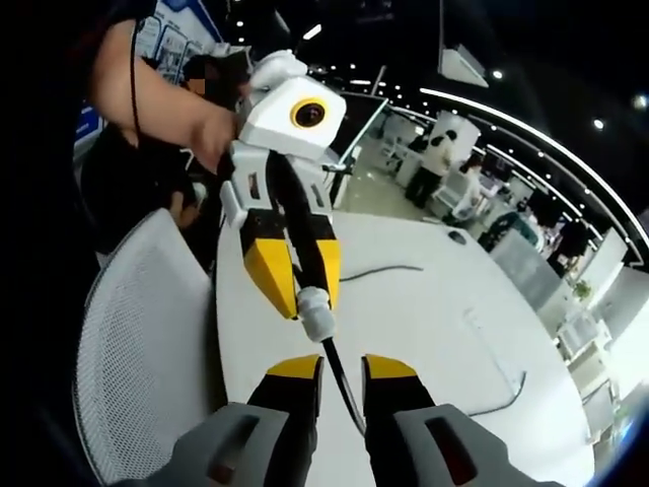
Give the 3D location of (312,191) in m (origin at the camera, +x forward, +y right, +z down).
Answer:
(0.168, -0.017, -0.049)

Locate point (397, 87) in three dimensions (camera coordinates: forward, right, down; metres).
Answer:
(4.354, 1.701, -4.428)

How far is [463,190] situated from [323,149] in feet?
9.380

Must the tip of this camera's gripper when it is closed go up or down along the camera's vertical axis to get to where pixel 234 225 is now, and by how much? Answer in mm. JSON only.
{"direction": "up", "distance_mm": 79}

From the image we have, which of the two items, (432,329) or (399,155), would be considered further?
(399,155)

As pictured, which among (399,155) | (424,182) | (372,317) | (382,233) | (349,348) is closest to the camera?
(349,348)

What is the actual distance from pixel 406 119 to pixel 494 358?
562.6 cm

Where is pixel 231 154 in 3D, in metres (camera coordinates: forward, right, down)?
(0.133, -0.075, -0.071)

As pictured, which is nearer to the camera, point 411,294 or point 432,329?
point 432,329

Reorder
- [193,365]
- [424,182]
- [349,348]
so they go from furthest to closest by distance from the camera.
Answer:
[424,182], [349,348], [193,365]

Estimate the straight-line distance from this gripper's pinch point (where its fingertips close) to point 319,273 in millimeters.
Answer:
52

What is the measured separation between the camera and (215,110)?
16.0cm

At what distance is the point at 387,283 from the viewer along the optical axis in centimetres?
49.6

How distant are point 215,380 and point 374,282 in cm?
38.2

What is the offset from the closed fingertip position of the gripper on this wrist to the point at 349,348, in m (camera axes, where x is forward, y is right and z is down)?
(0.210, 0.022, 0.100)

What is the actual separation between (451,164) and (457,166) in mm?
144

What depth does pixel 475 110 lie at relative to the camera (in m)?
3.532

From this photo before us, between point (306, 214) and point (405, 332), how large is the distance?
35.0cm

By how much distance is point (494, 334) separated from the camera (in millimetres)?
471

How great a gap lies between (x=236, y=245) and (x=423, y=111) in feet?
20.526

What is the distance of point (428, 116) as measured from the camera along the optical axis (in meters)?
4.586

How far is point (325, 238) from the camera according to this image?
151 millimetres

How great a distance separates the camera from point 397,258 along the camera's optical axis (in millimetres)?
597

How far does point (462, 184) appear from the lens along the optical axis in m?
2.358

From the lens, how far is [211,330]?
0.289 meters

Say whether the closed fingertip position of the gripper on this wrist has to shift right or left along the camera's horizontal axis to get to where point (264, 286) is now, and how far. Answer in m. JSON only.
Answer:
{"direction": "left", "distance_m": 0.046}

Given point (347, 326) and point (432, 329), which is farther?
point (432, 329)
